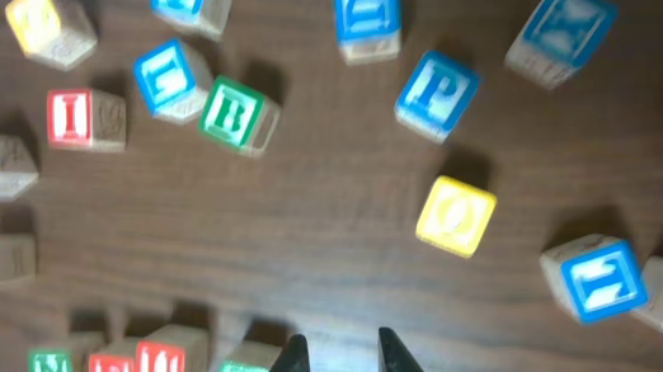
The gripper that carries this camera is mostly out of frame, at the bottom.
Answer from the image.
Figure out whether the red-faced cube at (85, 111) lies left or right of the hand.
The answer is left.

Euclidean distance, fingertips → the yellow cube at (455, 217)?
Distance is 12.4 cm.

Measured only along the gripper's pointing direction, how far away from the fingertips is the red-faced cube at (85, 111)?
That'd be 16.5 cm.

